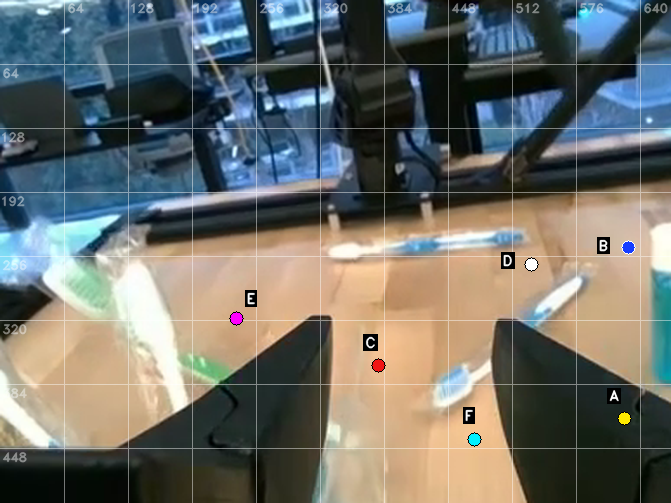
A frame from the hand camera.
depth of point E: 50.8 centimeters
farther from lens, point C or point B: Point B
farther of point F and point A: Point F
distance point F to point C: 9.9 centimeters
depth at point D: 47.7 centimeters
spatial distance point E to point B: 34.7 centimeters
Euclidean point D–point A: 43.3 centimeters
